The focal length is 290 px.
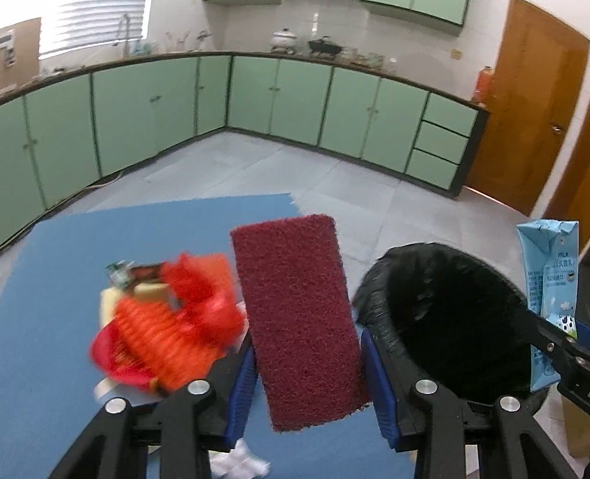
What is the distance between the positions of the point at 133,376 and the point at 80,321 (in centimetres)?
16.6

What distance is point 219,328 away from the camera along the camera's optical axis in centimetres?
21.9

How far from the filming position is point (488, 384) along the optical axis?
0.38m

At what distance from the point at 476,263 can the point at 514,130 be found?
219.4 cm

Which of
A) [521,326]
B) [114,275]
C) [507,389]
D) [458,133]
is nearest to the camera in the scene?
[521,326]

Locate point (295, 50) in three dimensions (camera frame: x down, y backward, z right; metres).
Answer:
(-1.611, -2.075, -0.024)

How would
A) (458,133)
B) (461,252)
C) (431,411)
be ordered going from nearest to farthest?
(431,411)
(461,252)
(458,133)

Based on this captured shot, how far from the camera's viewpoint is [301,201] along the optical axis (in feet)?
5.16

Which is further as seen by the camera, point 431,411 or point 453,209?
point 453,209

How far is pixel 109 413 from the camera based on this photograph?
5.7cm

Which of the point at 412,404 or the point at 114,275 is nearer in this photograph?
the point at 412,404

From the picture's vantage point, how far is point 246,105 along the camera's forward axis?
7.348 ft

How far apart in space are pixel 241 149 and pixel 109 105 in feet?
3.47

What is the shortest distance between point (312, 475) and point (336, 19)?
275.6 cm

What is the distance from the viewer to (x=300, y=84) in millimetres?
1963

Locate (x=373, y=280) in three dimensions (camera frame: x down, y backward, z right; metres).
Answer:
(0.056, -0.385, 0.107)

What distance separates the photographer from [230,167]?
71.90 inches

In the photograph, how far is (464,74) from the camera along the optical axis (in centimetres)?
175.3

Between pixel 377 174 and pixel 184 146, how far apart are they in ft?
4.86

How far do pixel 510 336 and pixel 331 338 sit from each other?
1.547 feet

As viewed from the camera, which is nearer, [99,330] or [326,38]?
[99,330]

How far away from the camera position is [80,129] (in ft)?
3.86

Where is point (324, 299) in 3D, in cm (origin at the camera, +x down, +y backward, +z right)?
(2.1, -10.0, 1.0)
